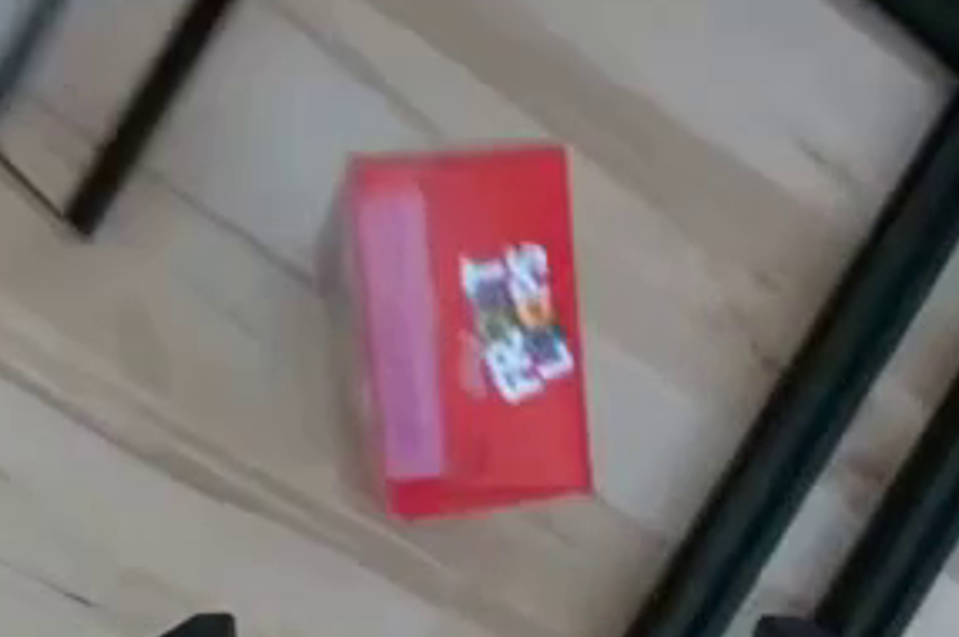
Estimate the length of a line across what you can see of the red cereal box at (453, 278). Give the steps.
Actual size ≈ 7.1 cm
Endpoints: (444, 150), (472, 511)
Apparent size = √((472 - 444)² + (511 - 150)²) = 362 px
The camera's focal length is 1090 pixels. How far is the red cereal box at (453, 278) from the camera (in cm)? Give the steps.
Distance = focal length · actual size / apparent size = 1090 · 7.1 / 362 = 21.4 cm
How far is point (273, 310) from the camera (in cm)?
32.5
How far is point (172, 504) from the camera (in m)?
0.33
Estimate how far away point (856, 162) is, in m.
0.36
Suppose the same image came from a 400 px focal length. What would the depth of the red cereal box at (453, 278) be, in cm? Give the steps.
Distance = focal length · actual size / apparent size = 400 · 7.1 / 362 = 7.8 cm
